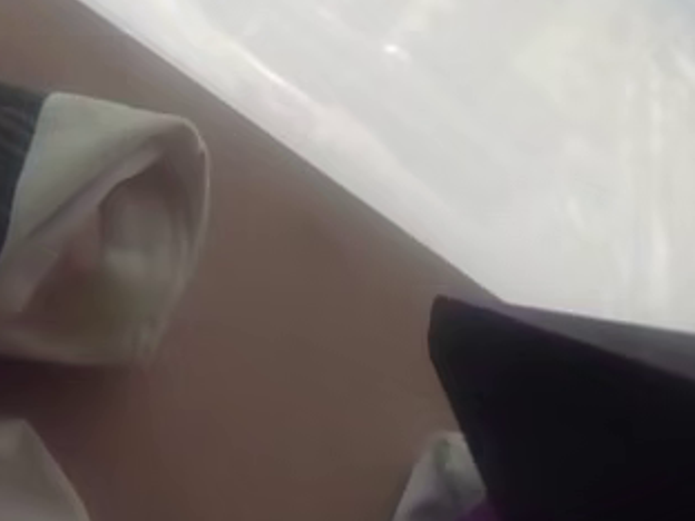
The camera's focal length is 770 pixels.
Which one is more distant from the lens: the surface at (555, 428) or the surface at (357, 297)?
The surface at (357, 297).
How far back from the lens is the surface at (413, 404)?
It's about 38.5 cm away.
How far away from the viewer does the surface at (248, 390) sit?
It's about 33.8 cm away.
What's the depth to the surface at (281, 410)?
The surface at (281, 410) sits about 34.3 cm away.
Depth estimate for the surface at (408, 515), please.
Somewhere near 34.0 cm.
